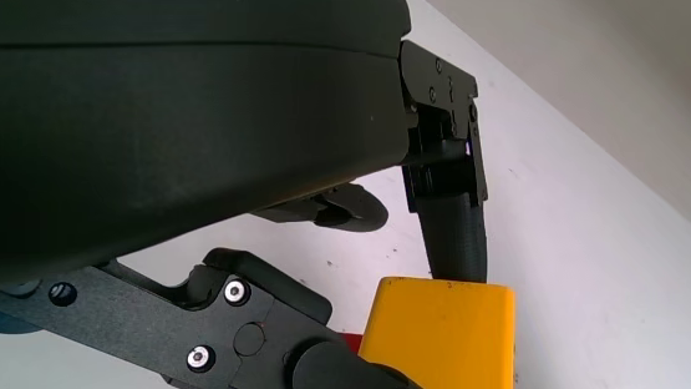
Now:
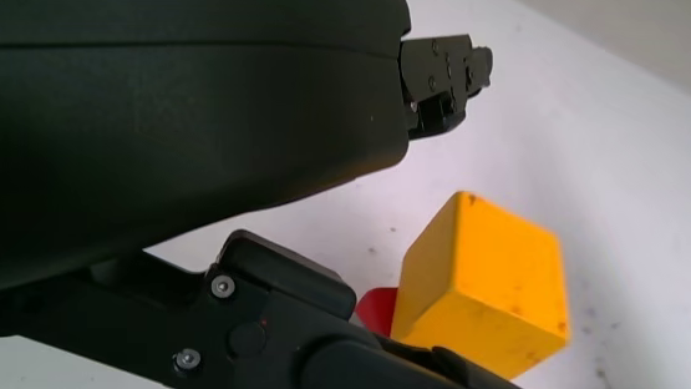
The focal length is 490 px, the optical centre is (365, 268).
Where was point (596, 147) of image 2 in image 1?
[548, 216]
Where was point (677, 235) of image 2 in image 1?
[610, 313]
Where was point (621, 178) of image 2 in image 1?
[566, 250]
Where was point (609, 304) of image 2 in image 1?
[535, 372]
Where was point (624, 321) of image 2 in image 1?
out of view
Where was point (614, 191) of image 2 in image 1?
[558, 261]
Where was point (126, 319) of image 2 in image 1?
on the gripper
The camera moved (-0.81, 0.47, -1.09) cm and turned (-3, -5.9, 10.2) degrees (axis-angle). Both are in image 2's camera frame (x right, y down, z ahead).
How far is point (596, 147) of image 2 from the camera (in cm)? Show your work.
Match in image 1: (548, 216)
Lens distortion: small
Corrected for the turn = (548, 216) rotated by (3, 5.9, -10.2) degrees = (594, 149)
Parallax in x = 594 − 596 = -2 px, too small to triangulate
Depth ≈ 43.6 cm
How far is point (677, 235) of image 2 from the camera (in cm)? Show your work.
Match in image 1: (610, 313)
Lens distortion: small
Corrected for the turn = (610, 313) rotated by (3, 5.9, -10.2) degrees = (678, 238)
Parallax in y = 238 − 235 = 3 px, too small to triangulate
Depth ≈ 42.7 cm
